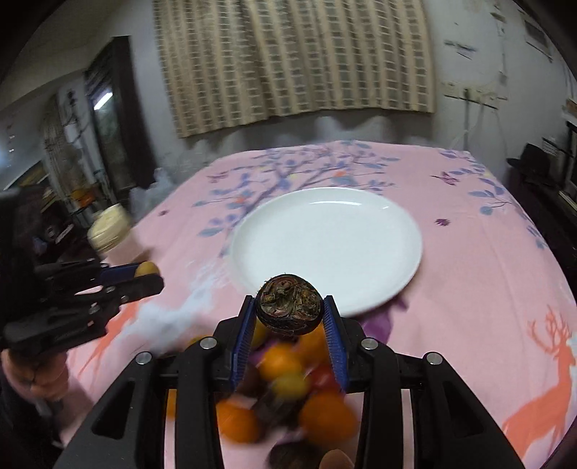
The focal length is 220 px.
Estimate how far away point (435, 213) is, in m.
0.319
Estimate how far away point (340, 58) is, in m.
0.688
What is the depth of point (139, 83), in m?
0.985
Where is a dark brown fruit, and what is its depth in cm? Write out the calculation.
Position in the image: (289, 307)
Edge pixels: (263, 284), (315, 329)
Apparent size = sqrt((315 - 263)**2 + (329 - 284)**2) = 69 px
True size ~ 3.6 cm
Distance = focal length * true size / apparent size = 220 * 3.6 / 69 = 11.5 cm
